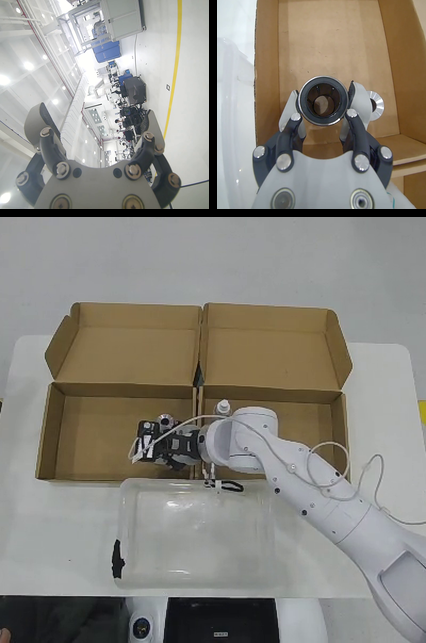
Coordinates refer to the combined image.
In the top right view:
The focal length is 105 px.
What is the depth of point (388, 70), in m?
0.187
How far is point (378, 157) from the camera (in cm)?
6.5
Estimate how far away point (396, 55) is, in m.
0.174
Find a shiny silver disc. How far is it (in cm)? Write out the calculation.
Pixel: (377, 107)
Endpoints: (375, 92), (377, 118)
Size in the image = sqrt((377 - 375)^2 + (118 - 92)^2) = 26 px
Actual size: about 3.3 cm
Depth = focal length * actual size / size in the image = 105 * 3.3 / 26 = 13.3 cm
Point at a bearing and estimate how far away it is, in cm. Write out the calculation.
Pixel: (324, 81)
Endpoints: (311, 122), (335, 78)
Size in the image = sqrt((335 - 311)^2 + (122 - 78)^2) = 50 px
Actual size: about 5.1 cm
Depth = focal length * actual size / size in the image = 105 * 5.1 / 50 = 10.7 cm
